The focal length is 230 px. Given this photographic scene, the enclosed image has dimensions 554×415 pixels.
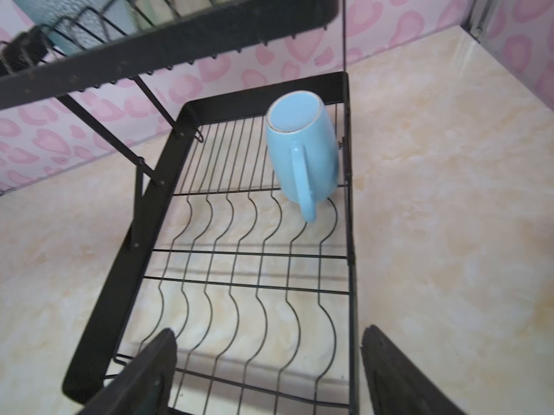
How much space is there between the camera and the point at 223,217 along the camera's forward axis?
0.337 metres

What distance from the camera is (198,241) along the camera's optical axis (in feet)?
1.075

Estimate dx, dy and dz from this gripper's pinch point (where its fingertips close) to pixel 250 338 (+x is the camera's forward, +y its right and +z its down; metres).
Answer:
(0.158, -0.026, 0.083)

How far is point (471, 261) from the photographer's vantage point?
25.3 cm

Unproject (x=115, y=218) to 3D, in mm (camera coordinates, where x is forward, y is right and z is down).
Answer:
(427, -308, 19)

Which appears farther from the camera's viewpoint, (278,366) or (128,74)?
(278,366)

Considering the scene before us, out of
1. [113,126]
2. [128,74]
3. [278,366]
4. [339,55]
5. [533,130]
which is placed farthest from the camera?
[113,126]

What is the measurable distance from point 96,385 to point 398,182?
0.432m

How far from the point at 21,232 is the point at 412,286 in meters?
0.747

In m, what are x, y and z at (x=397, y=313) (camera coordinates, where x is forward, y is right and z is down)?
(0.247, 0.124, 0.103)

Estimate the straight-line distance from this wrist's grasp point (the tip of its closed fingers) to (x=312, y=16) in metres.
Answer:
0.129

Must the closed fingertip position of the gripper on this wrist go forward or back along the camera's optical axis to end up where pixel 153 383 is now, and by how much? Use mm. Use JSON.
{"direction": "back", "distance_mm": 19}

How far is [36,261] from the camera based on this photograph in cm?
43.0

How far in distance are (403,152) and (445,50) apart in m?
0.210

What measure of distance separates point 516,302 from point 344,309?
0.515 feet

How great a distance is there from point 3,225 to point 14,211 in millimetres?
35

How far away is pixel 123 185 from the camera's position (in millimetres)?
465

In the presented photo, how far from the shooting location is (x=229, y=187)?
35.9 cm

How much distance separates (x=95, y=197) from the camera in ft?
1.547

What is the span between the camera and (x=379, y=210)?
0.303m

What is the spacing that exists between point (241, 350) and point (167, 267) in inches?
6.01

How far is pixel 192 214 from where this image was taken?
35.3cm

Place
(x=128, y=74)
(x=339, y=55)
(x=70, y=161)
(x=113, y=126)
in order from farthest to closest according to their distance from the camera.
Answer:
(x=70, y=161) → (x=113, y=126) → (x=339, y=55) → (x=128, y=74)

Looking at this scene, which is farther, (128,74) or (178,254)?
(178,254)

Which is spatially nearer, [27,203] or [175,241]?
[175,241]

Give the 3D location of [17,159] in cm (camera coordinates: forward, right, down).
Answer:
(54.6, -64.9, -11.1)

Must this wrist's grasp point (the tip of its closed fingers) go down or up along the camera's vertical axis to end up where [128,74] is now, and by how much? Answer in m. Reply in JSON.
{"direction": "up", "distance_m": 0.124}
